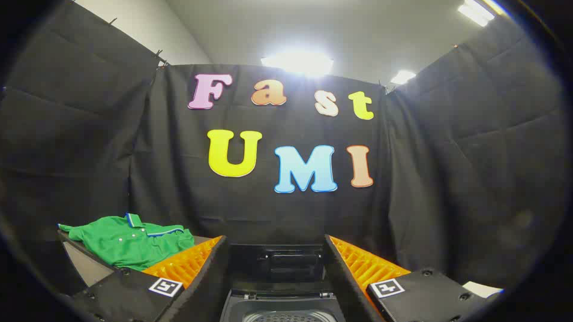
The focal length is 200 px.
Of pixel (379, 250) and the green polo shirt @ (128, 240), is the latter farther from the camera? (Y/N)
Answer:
N
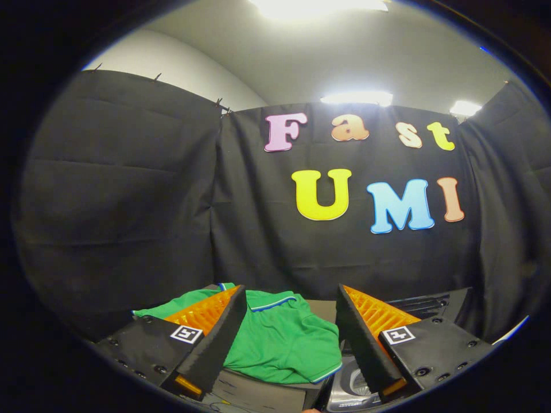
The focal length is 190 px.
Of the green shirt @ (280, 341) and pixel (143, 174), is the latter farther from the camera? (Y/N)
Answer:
Y
